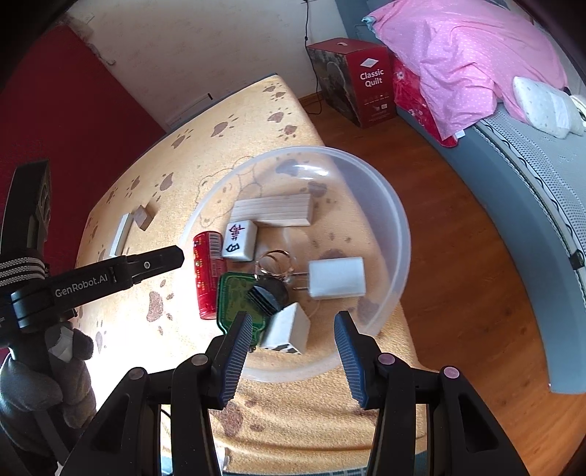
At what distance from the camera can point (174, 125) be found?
1.339 meters

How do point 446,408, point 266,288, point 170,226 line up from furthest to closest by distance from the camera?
point 170,226 → point 266,288 → point 446,408

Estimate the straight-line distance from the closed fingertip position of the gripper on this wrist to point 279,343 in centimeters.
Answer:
3.3

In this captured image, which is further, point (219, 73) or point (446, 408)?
point (219, 73)

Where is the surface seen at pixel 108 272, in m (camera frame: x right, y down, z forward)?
(-0.098, 0.008, 0.090)

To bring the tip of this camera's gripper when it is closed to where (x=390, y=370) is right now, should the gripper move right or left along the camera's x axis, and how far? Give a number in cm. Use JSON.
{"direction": "right", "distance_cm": 3.4}

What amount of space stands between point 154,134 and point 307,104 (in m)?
1.171

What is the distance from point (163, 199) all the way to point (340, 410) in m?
0.395

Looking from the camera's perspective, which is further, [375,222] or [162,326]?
[162,326]

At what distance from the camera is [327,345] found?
6.81 inches

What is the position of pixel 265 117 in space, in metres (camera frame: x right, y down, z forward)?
(-0.048, -0.237, 0.327)

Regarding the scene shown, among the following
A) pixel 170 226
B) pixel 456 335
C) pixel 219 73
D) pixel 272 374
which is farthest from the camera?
pixel 219 73

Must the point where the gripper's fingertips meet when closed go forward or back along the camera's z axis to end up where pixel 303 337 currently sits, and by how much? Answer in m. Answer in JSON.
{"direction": "forward", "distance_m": 0.028}

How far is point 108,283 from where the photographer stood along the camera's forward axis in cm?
8.9

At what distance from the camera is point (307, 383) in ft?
0.547

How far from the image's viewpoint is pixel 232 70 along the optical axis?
1116 mm

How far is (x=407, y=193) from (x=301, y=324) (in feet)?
3.304

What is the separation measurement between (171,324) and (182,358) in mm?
46

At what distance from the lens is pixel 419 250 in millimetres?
832

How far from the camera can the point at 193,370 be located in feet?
0.227

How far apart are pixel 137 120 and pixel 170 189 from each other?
4.394ft

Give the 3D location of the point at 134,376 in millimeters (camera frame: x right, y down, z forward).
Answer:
(-60, 44, 60)

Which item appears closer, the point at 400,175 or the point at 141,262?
the point at 141,262

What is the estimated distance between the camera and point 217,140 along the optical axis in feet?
1.144

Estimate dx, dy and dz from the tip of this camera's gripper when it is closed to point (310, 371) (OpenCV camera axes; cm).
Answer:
(1.0, 4.1, 1.3)

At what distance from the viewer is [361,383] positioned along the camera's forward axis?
0.069m

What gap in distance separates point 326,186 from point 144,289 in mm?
287
